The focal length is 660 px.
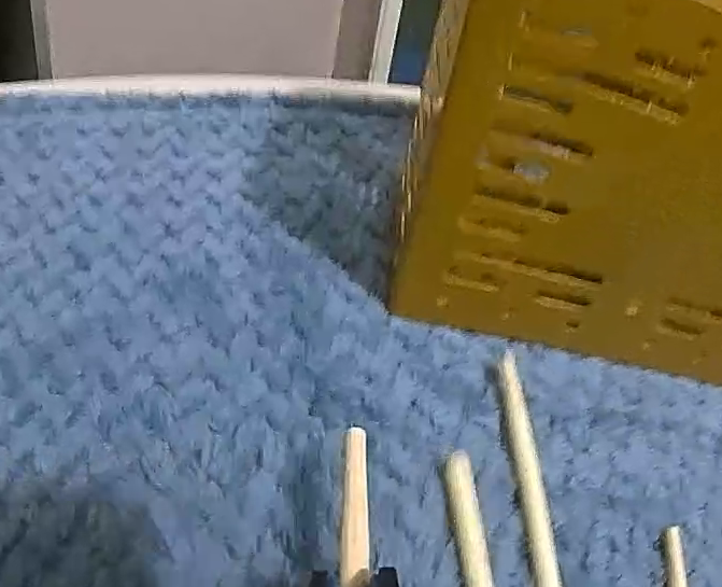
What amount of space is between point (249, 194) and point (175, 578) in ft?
0.507

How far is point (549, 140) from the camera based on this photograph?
0.171 meters

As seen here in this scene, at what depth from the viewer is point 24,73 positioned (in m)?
0.838

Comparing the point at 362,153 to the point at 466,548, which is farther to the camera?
the point at 362,153

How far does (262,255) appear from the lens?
23.0cm

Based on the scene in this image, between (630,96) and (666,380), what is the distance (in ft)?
0.363

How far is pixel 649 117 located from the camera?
0.162 metres

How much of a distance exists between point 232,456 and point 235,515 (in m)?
0.018

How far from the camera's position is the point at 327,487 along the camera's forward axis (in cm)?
16.8

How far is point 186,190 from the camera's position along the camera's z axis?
253 millimetres

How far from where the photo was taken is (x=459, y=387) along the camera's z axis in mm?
201

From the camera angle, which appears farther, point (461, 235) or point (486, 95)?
point (461, 235)

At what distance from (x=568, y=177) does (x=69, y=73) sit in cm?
90.3

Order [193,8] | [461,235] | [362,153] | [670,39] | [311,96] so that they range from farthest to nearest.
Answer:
1. [193,8]
2. [311,96]
3. [362,153]
4. [461,235]
5. [670,39]

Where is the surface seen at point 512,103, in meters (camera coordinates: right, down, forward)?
(0.039, -0.050, 0.165)

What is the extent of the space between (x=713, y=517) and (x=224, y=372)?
159 mm

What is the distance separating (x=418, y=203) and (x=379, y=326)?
44 mm

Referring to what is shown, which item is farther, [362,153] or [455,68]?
[362,153]

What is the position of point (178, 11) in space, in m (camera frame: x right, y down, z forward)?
(-0.276, -0.451, 0.950)

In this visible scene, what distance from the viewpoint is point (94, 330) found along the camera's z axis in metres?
0.195

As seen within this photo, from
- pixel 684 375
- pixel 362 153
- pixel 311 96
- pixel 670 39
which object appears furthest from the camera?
pixel 311 96

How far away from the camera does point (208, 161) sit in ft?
0.883

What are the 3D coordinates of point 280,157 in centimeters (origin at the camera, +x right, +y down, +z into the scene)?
(-3.3, -5.8, 27.6)
